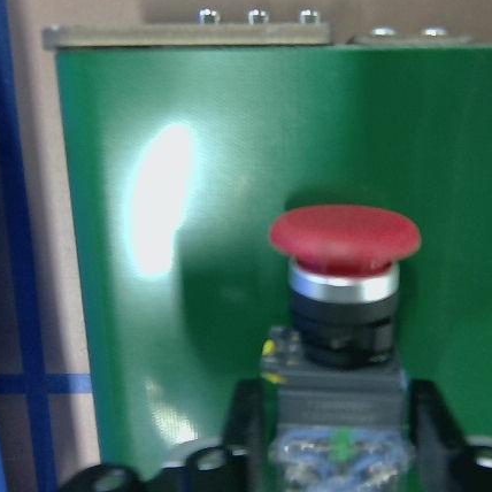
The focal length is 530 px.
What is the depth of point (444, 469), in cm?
12.0
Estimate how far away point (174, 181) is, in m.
0.156
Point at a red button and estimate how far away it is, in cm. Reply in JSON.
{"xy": [333, 239], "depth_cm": 14.4}
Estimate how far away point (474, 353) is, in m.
0.171
